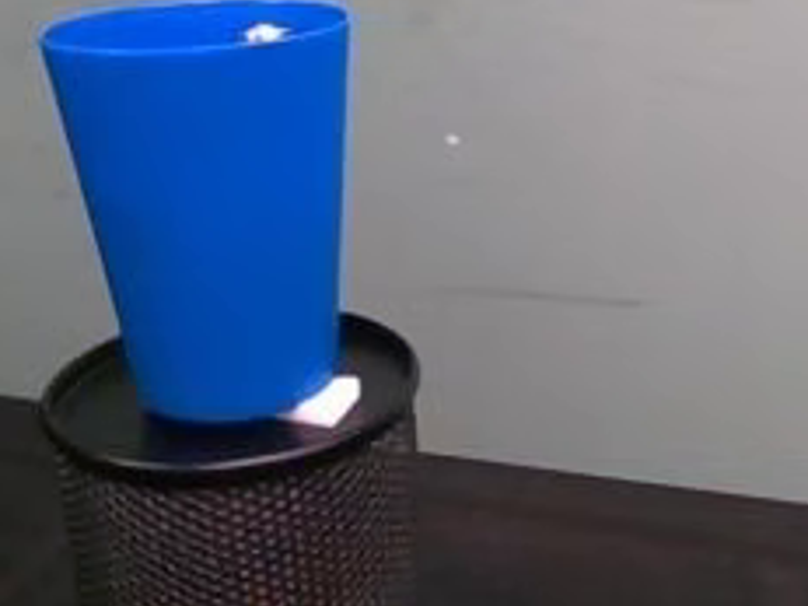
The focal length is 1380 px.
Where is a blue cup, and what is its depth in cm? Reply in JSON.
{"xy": [201, 113], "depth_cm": 26.0}
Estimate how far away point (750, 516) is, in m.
0.454
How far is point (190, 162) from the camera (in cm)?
26.4
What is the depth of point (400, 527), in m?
0.309
